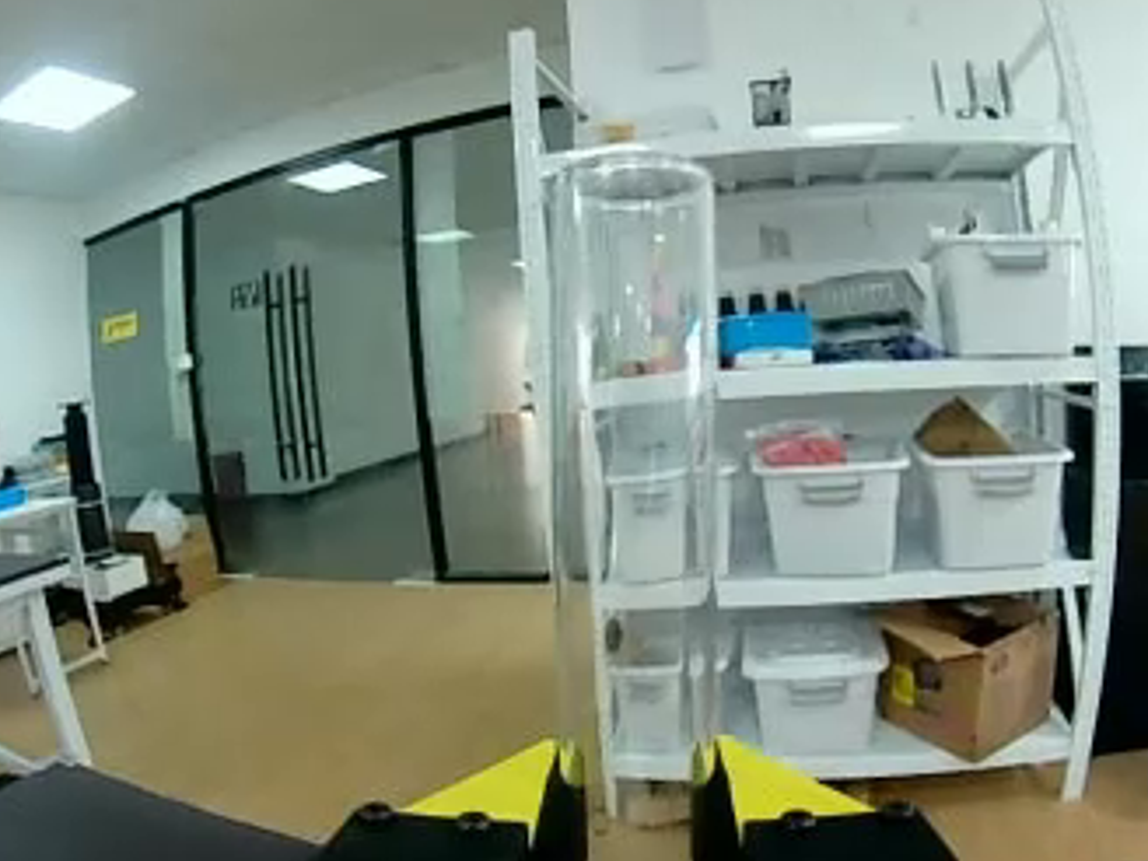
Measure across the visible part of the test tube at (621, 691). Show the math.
Physical size ≈ 2.0 cm
Opposite edges: (561, 692), (715, 690)
Apparent size = √((715 − 561)² + (692 − 690)²) = 154 px
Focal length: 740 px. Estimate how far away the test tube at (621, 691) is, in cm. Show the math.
Distance = focal length × physical size ÷ apparent size = 740 × 2.0 ÷ 154 = 9.6 cm
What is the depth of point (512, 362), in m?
3.272
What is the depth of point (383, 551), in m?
3.583
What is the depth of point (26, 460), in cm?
320.4
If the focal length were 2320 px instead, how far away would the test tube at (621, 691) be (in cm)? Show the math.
Distance = focal length × physical size ÷ apparent size = 2320 × 2.0 ÷ 154 = 30.1 cm
